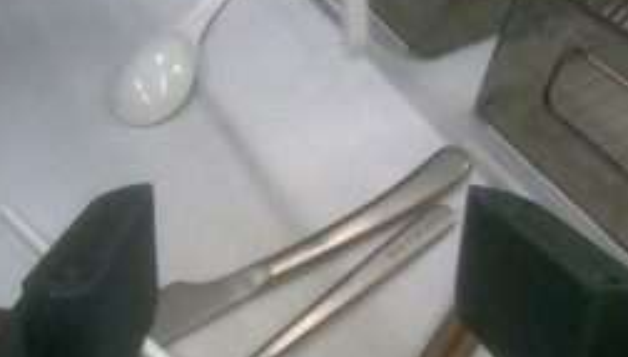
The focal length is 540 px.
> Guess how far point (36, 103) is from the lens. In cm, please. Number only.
26.7
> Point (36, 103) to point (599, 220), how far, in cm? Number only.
26.7
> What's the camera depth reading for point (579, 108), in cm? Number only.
26.5
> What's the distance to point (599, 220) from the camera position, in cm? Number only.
23.1
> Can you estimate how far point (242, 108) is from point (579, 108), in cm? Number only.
15.8
